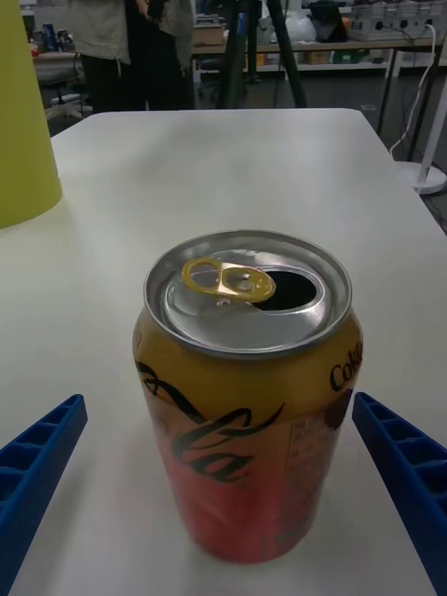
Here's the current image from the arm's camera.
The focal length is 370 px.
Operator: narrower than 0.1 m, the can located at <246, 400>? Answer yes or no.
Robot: yes
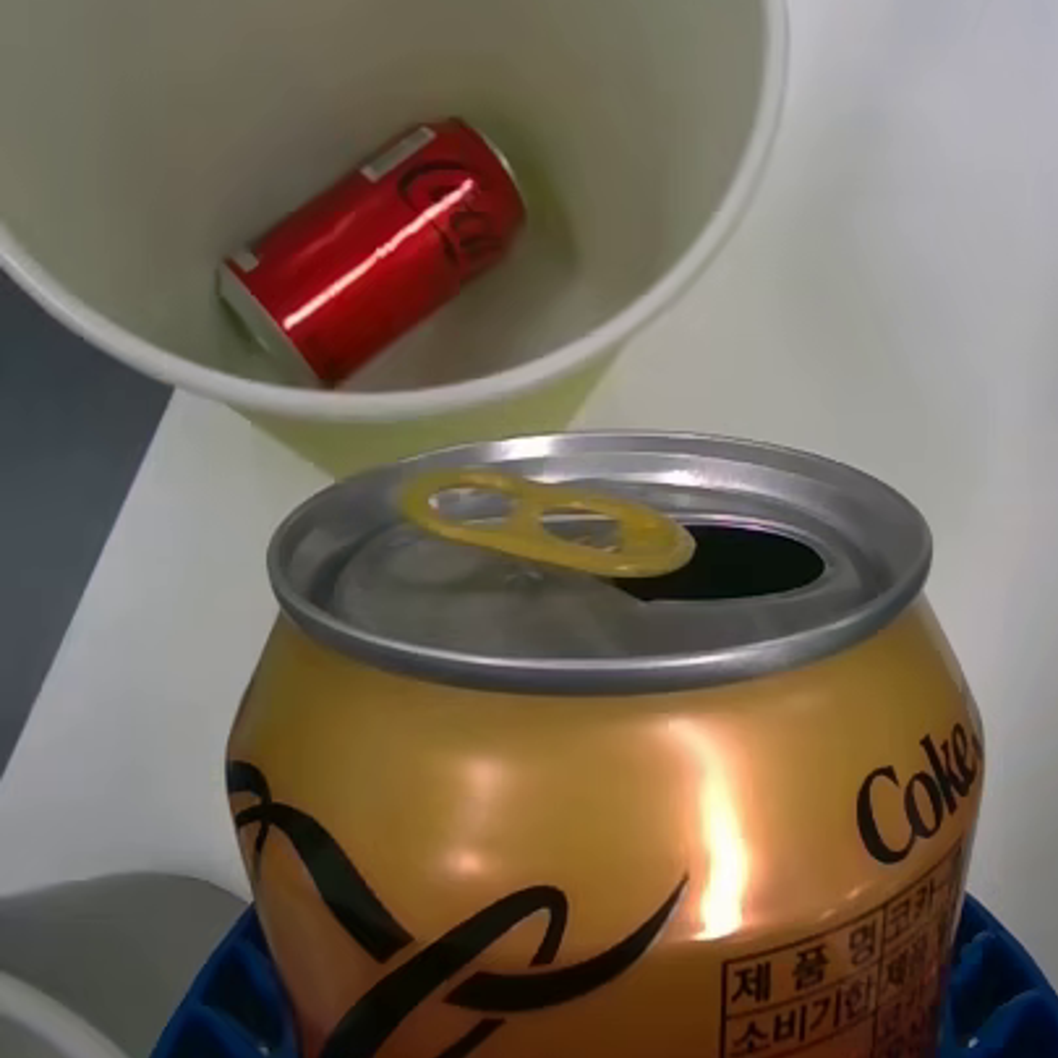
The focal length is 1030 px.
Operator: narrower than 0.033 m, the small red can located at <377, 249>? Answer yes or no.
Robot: no
